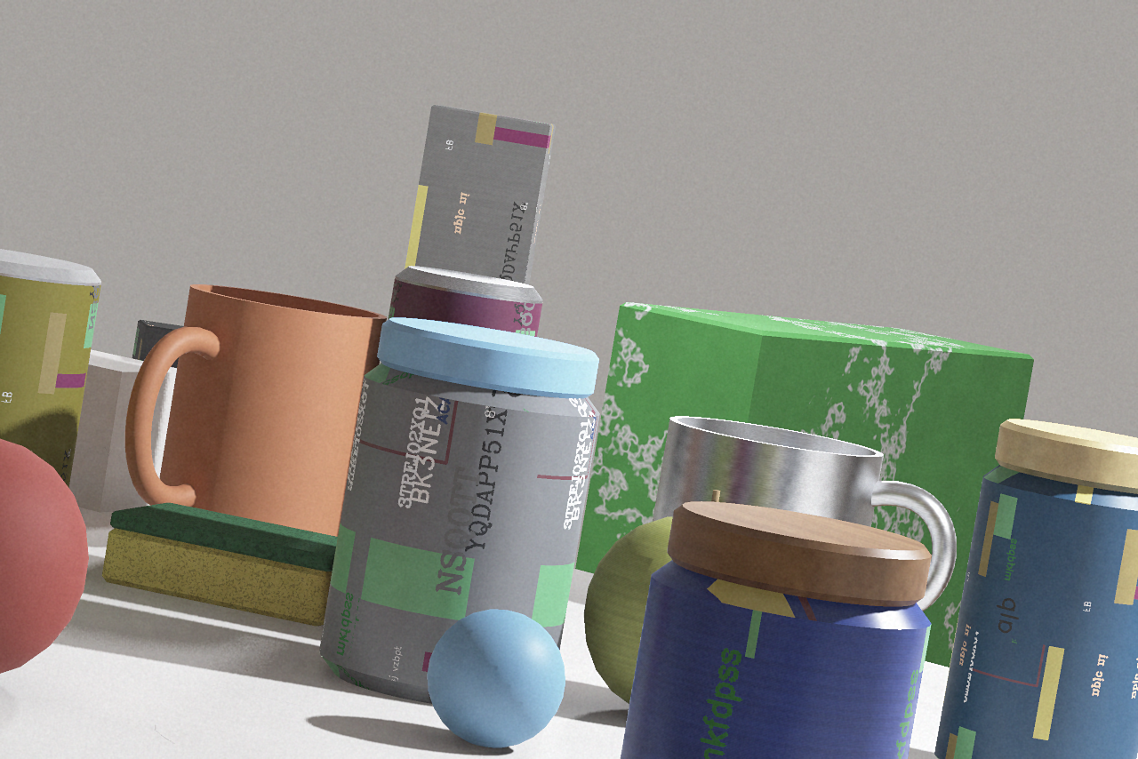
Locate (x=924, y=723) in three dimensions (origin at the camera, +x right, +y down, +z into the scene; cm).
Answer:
(12.9, 12.5, 137.3)

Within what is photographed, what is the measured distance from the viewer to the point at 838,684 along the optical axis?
3.213 feet

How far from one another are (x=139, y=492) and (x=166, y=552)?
0.076 m

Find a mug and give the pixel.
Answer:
(255, 406)

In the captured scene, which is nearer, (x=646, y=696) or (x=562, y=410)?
(x=646, y=696)

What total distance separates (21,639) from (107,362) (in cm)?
49.3

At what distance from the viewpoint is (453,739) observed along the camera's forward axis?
46.42 inches

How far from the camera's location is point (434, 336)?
1.231m

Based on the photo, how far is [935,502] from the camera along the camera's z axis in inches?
59.75

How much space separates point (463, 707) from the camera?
3.793 feet

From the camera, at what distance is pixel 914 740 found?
4.363ft

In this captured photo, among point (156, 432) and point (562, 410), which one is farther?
point (156, 432)

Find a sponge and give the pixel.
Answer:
[221,561]

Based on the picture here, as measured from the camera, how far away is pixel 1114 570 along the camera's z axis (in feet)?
4.040

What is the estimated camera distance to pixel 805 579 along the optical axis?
3.208ft

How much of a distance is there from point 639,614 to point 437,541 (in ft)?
0.247

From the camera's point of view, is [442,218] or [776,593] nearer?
[776,593]

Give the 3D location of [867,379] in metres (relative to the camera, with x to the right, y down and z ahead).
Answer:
(0.270, 0.000, 3.431)

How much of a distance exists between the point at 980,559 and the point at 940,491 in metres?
2.324
